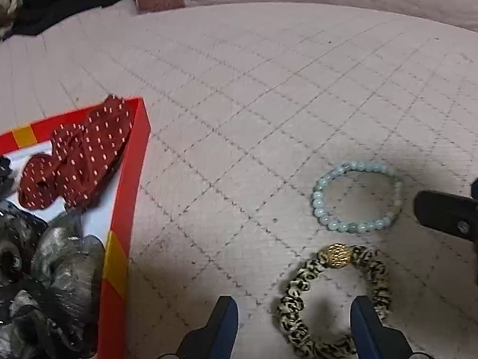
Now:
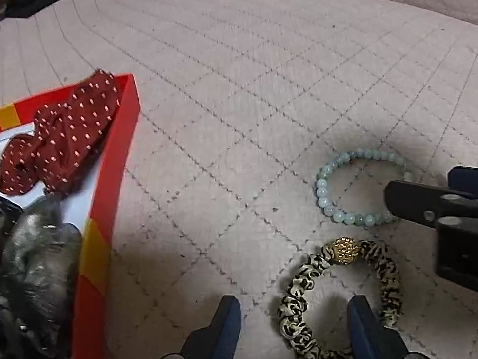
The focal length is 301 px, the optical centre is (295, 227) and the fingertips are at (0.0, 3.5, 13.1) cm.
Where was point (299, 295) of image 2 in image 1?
[296, 295]
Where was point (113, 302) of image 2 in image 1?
[132, 305]
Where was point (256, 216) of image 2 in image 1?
[259, 226]
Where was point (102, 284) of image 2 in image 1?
[122, 288]
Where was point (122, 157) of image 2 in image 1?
[136, 175]
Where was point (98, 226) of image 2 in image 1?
[118, 238]
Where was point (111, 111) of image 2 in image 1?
[125, 133]
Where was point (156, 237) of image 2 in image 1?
[169, 246]
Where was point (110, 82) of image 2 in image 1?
[123, 107]
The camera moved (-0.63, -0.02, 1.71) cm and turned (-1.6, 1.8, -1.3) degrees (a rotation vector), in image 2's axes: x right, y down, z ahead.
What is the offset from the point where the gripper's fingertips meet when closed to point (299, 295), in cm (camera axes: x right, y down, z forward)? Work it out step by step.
Same point in image 1: (296, 295)
Lens distortion: small
Without the rotation = (296, 295) rotated by (1.6, -1.8, 1.3) degrees = (285, 286)
Parallax in x = 285 - 299 = -14 px
Pixels from centre = 285 - 295 = -10 px
Depth = (focal length * move right - pixels from centre * move ahead) / parallax = (301 * (-0.63) - (-10) * 1.71) / (-14) = (-189.63 - (-17.1)) / (-14) = -172.53 / (-14) = 12.3 cm
Right of the camera = (x - centre x) * depth / focal length = (299 - 295) * 12.3 / 301 = 0.2 cm
Down from the camera = (y - centre y) * depth / focal length = (295 - 227) * 12.3 / 301 = 2.8 cm
Offset = (right, down, depth) - fingertips = (0.2, 2.8, 12.3) - (0.0, 3.5, 13.1) = (0.2, -0.7, -0.8) cm
Between the fingers? yes
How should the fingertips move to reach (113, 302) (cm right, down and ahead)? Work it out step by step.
Same point in image 1: (132, 305)
Lens distortion: too large to triangulate
Depth by eye: about 11.9 cm
Right of the camera: about -8.5 cm
Down from the camera: about 3.5 cm
Offset = (right, down, depth) - fingertips = (-8.5, 3.5, 11.9) - (0.0, 3.5, 13.1) = (-8.5, 0.0, -1.2) cm
Between the fingers? no
